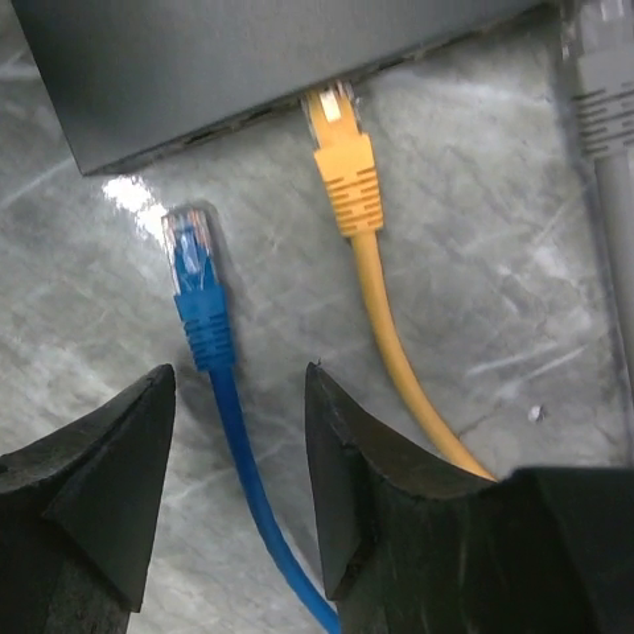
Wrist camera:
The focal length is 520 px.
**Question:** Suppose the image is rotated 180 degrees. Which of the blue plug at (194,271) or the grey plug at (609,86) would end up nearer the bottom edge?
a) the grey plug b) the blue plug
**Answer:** a

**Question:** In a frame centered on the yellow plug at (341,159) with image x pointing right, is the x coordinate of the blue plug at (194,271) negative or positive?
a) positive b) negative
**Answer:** b

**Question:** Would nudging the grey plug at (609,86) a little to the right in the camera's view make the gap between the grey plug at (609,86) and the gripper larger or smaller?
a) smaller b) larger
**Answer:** b

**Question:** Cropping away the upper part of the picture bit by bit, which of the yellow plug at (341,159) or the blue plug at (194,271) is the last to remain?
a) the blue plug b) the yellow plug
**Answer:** a

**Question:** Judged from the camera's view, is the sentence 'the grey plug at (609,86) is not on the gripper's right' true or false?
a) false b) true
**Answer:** a

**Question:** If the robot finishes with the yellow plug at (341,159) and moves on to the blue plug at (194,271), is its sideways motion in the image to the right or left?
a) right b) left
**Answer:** b

